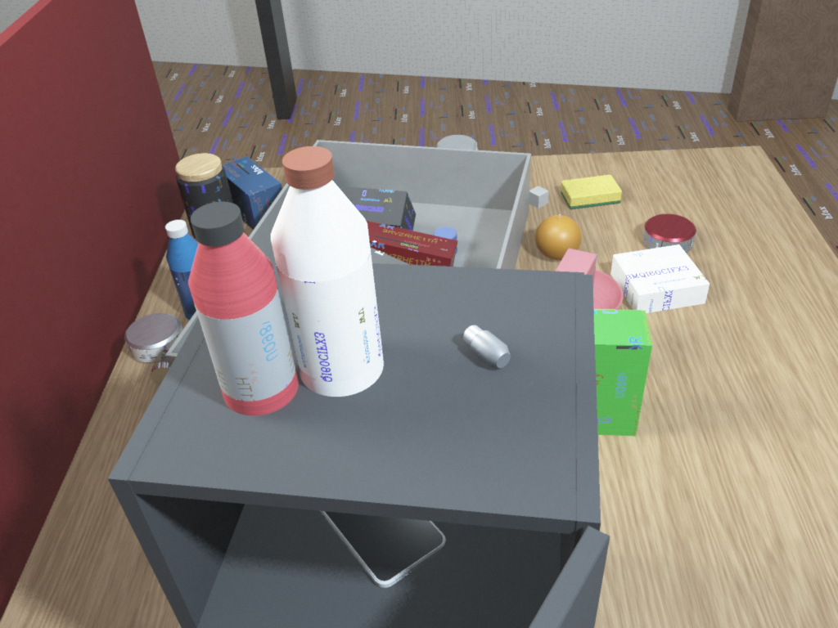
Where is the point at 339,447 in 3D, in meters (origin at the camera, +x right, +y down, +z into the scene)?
(-0.053, 0.090, 0.522)

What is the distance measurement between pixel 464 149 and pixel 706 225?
1.484 ft

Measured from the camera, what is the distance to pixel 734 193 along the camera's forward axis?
145.9 centimetres

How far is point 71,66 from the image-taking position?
3.865ft

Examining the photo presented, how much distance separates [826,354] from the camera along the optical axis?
3.672ft

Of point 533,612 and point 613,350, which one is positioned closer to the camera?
point 533,612

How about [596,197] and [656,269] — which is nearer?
[656,269]

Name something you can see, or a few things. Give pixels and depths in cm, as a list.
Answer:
- bottle (326, 279): 49.2 cm
- box (251, 189): 140.7 cm

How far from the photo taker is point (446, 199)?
1.470 m

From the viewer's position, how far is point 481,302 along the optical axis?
24.85 inches

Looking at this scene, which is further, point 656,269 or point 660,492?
point 656,269

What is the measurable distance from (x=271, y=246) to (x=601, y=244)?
0.567 meters

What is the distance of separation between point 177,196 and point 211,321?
120.7 centimetres

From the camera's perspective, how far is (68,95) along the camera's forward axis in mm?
1165

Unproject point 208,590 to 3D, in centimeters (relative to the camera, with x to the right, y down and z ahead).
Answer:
(-17.6, 23.1, 65.1)

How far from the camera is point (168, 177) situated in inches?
61.68

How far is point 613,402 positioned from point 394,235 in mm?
464

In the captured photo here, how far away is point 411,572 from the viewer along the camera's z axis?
0.660 meters
